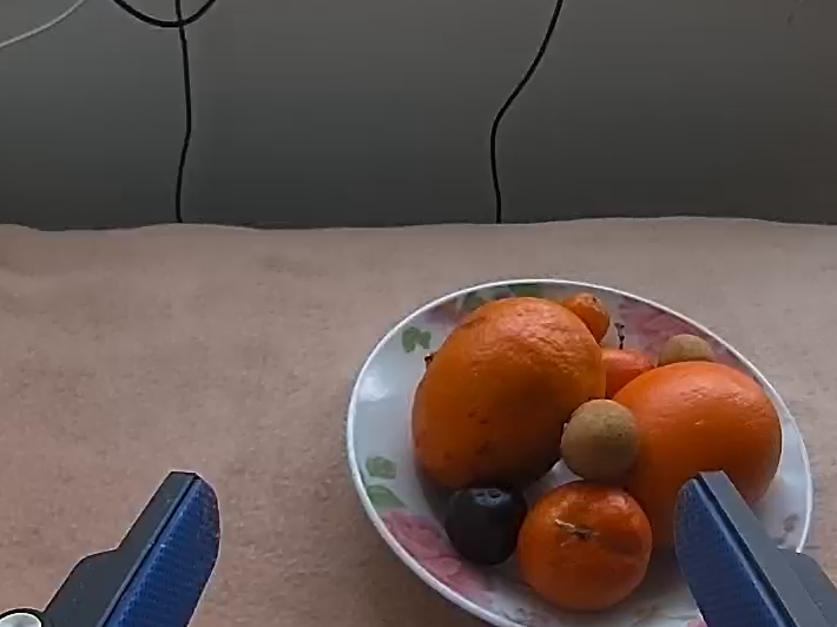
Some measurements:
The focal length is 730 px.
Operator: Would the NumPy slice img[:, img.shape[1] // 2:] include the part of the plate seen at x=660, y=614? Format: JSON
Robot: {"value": "yes"}
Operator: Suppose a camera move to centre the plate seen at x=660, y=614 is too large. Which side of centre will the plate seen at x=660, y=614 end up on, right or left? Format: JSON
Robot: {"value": "left"}
